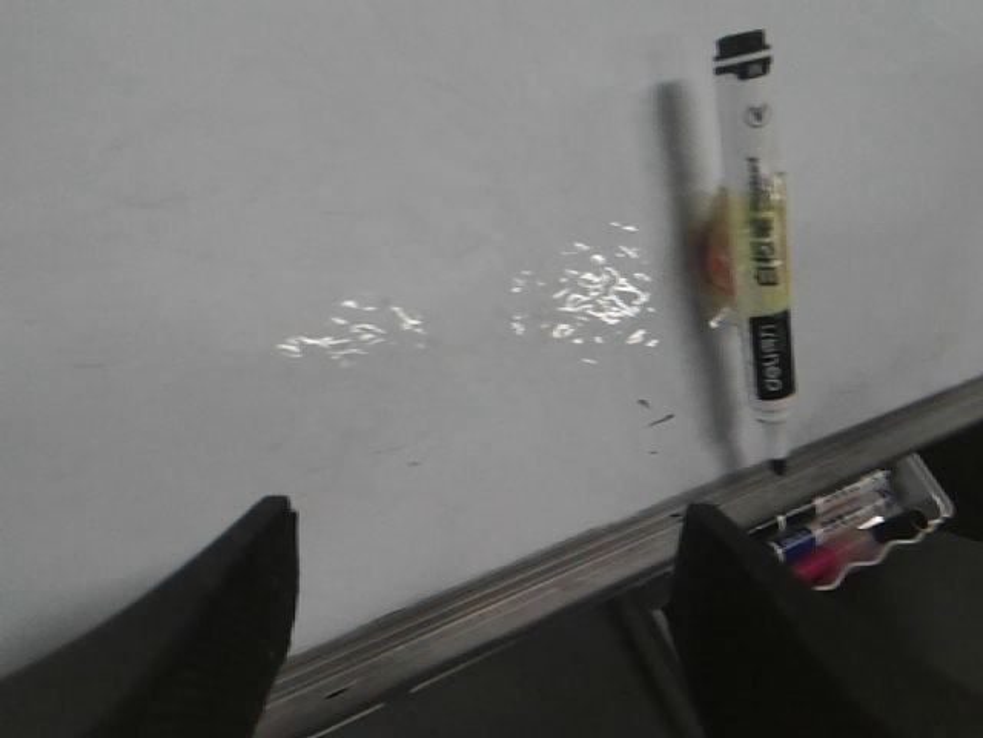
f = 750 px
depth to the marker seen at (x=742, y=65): 0.205 metres
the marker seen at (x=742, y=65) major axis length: 0.135 metres
